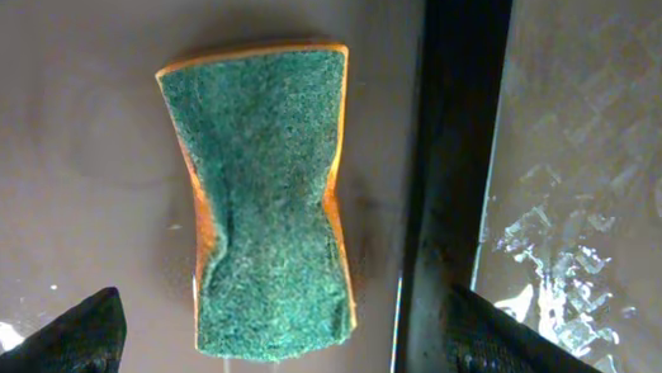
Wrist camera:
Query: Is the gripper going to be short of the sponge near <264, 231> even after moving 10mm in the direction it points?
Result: Yes
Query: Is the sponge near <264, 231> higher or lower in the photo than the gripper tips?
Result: Higher
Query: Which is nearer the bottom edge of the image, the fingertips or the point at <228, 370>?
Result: The point at <228, 370>
